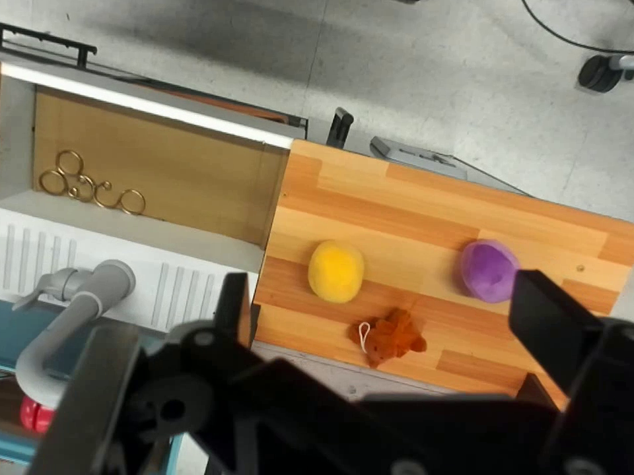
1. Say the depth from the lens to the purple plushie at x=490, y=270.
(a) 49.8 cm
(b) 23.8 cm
a
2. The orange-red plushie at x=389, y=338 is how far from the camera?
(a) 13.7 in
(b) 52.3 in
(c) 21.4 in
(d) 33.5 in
c
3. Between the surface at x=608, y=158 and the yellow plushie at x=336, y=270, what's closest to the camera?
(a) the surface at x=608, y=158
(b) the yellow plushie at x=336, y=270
b
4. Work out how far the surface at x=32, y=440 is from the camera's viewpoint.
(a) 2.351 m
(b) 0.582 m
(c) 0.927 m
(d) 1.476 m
b
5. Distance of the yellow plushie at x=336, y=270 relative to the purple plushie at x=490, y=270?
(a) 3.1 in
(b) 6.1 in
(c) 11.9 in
b
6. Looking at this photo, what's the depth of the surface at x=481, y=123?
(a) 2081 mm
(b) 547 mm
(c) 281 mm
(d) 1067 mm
d
